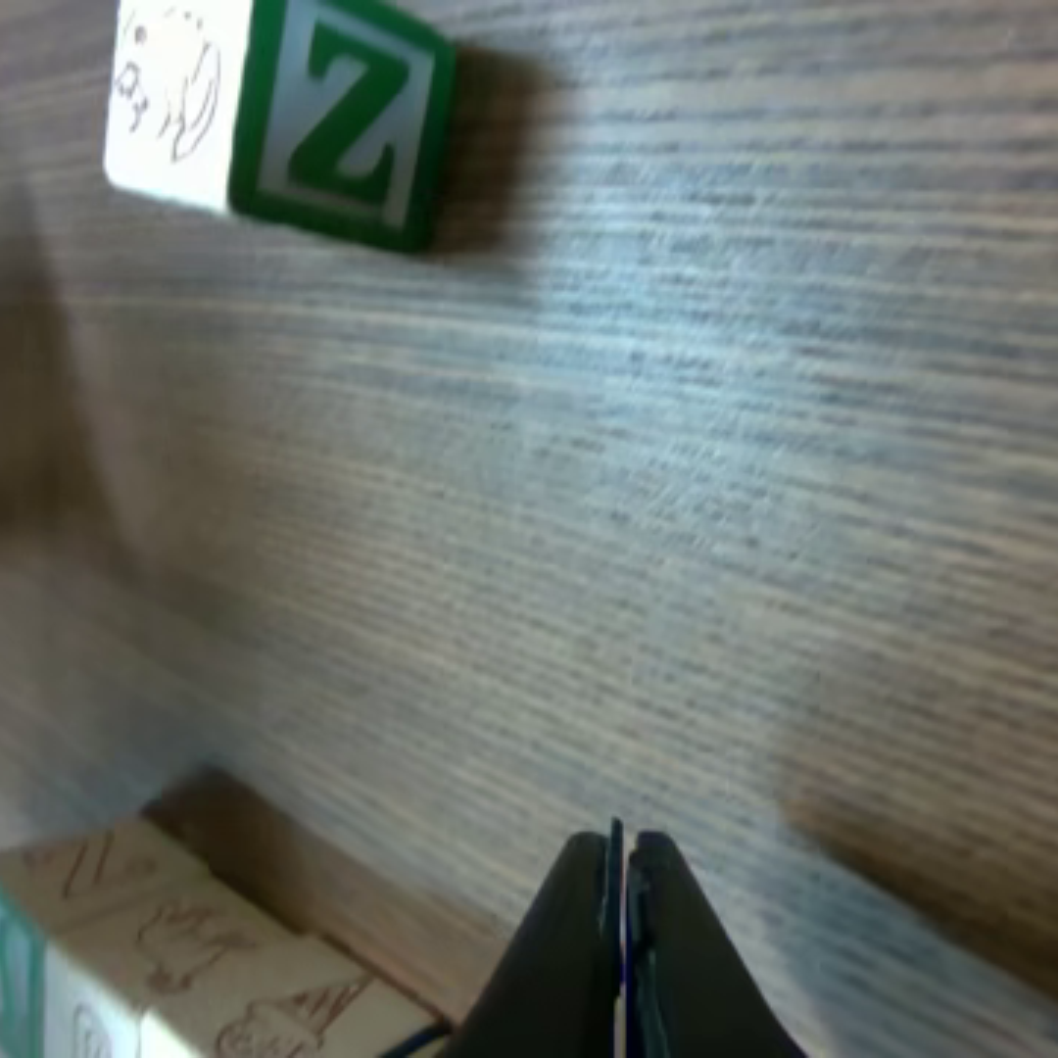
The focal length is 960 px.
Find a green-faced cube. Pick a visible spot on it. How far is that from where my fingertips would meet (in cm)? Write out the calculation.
Where the fingertips would meet: at (620, 877), depth ~ 9.5 cm
Green-faced cube: at (283, 98), depth ~ 11.0 cm
Forward = object depth - fingertip depth = 11.0 - 9.5 = 1.5 cm
Right of the fingertips ~ -3.9 cm
Down from the fingertips ~ -8.5 cm
Total distance = sqrt(forward**2 + right**2 + down**2) = sqrt(1.5**2 + (-3.9)**2 + (-8.5)**2) = 9.5 cm
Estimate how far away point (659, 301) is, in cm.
11.1
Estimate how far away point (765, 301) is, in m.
0.103
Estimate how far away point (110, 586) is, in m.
0.191
